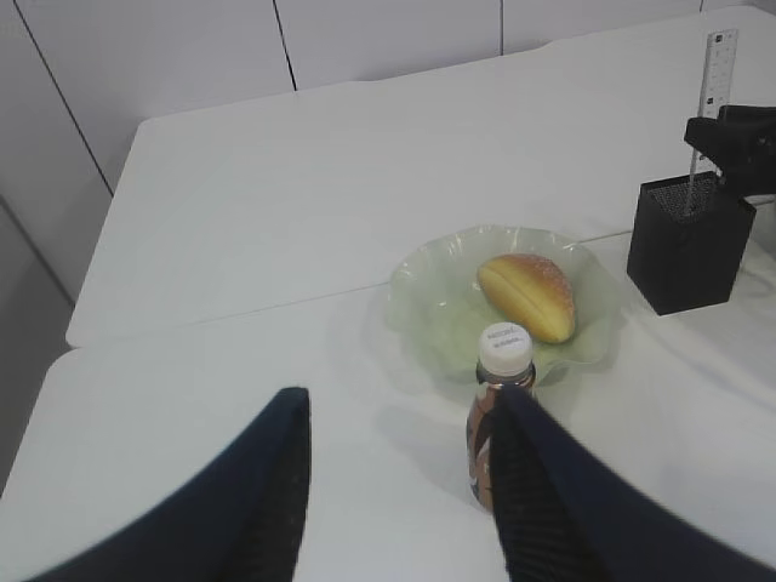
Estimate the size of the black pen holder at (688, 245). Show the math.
Actual size ~ 12.9 cm
Opposite edges: (678, 310), (702, 174)
Size in the image = sqrt((702 - 678)**2 + (310 - 174)**2) = 138 px
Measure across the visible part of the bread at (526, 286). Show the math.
Actual size ~ 10.0 cm
Opposite edges: (495, 259), (574, 328)
Size in the image = sqrt((574 - 495)**2 + (328 - 259)**2) = 105 px
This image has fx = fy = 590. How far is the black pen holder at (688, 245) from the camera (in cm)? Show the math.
Depth = focal length * actual size / size in the image = 590 * 12.9 / 138 = 55.2 cm
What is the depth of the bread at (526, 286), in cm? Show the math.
Depth = focal length * actual size / size in the image = 590 * 10.0 / 105 = 56.2 cm
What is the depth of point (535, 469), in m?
0.09
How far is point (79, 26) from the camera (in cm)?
100.0
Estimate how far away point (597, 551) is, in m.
0.07
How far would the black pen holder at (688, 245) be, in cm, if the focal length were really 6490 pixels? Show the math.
Depth = focal length * actual size / size in the image = 6490 * 12.9 / 138 = 606.7 cm
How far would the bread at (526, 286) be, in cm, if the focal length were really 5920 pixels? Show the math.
Depth = focal length * actual size / size in the image = 5920 * 10.0 / 105 = 563.8 cm
